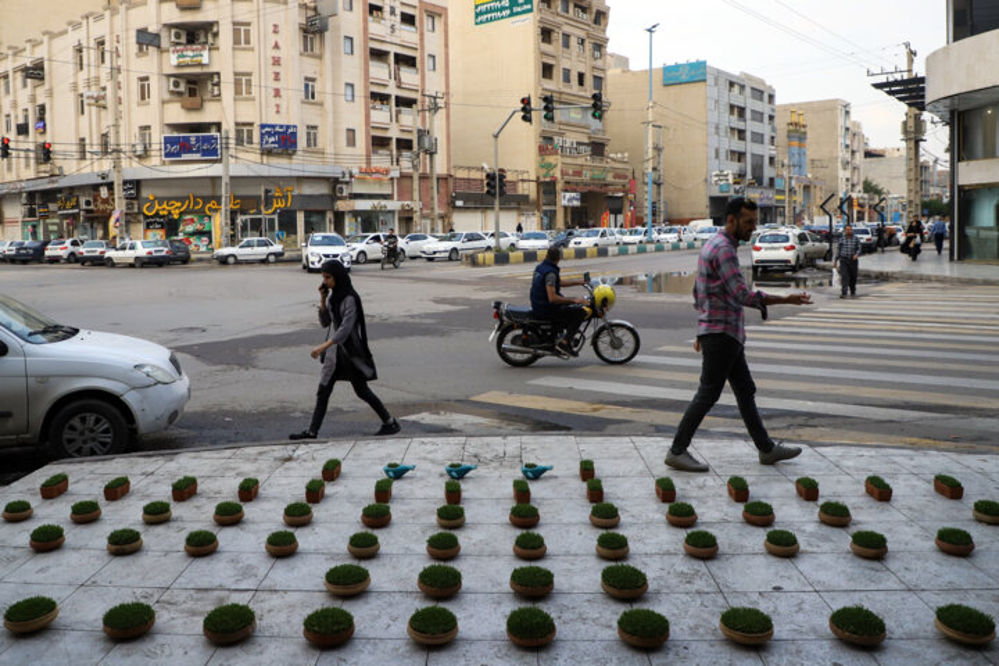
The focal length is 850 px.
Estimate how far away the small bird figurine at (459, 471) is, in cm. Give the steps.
Endpoints: (445, 467), (475, 469)
Real size ≈ 21.3 cm
Apparent size = sqrt((475 - 445)^2 + (469 - 467)^2) = 30 px
Depth = focal length * real size / apparent size = 850 * 21.3 / 30 = 603.5 cm
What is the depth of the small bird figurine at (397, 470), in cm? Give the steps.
Endpoints: (383, 466), (412, 470)
Real size ≈ 20.9 cm
Apparent size = sqrt((412 - 383)^2 + (470 - 466)^2) = 29 px
Depth = focal length * real size / apparent size = 850 * 20.9 / 29 = 612.6 cm
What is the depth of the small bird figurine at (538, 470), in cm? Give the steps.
Endpoints: (522, 466), (551, 470)
Real size ≈ 20.7 cm
Apparent size = sqrt((551 - 522)^2 + (470 - 466)^2) = 29 px
Depth = focal length * real size / apparent size = 850 * 20.7 / 29 = 606.7 cm
